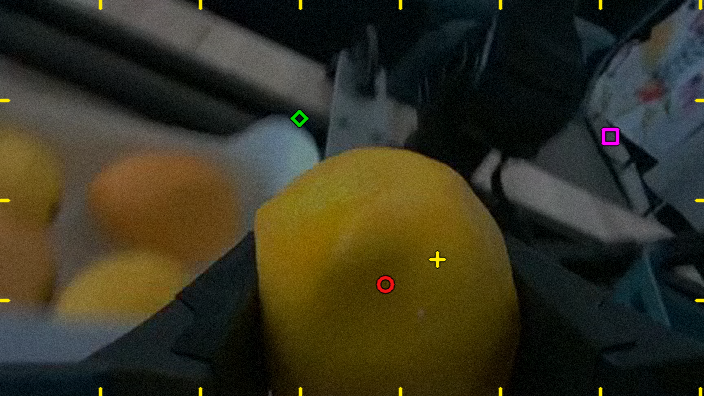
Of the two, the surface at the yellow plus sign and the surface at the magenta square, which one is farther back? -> The surface at the magenta square.
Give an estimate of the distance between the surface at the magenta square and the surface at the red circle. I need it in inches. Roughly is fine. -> ~140 inches.
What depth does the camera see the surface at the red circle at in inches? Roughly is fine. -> ~3 inches.
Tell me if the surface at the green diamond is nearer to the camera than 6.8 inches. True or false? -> False.
